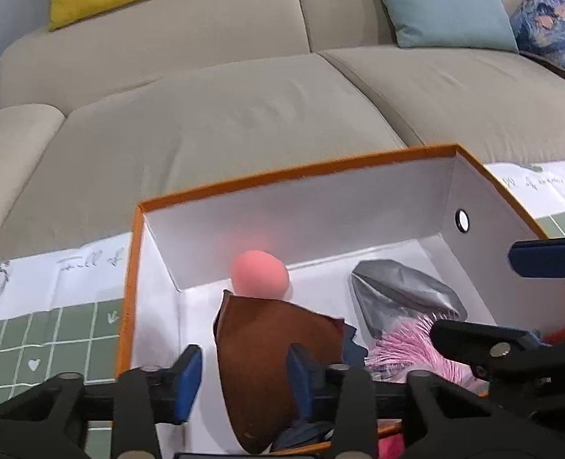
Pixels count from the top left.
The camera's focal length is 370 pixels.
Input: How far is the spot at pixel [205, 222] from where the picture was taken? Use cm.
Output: Approx. 30.5 cm
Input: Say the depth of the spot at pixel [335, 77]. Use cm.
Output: Approx. 73.3 cm
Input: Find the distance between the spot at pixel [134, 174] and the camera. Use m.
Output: Approx. 0.534 m
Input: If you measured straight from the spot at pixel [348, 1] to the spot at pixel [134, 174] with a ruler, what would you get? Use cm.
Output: Approx. 78.8 cm
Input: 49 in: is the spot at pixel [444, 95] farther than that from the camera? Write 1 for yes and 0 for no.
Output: 0
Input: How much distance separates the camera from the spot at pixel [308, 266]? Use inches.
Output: Approx. 14.0 in
